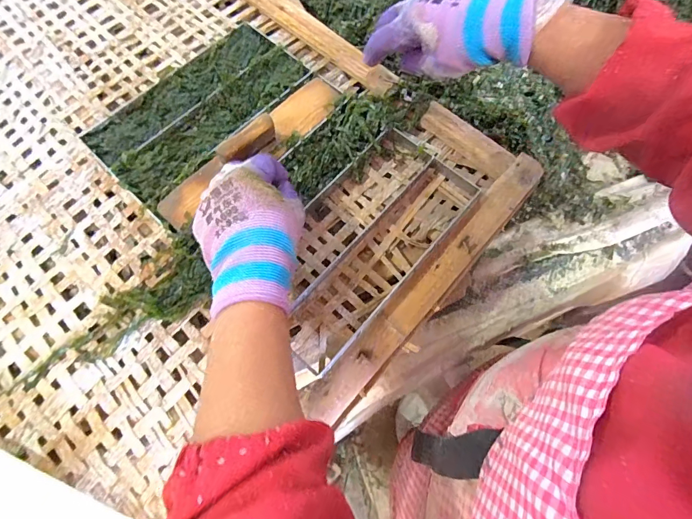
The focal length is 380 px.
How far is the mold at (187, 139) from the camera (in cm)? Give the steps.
Opposite edges: (97, 342), (425, 90)
True span ≈ 44.1 cm
Span in the image = √((425 − 97)² + (342 − 90)²) = 414 px
Depth = focal length × true span / span in the image = 380 × 44.1 / 414 = 40.5 cm
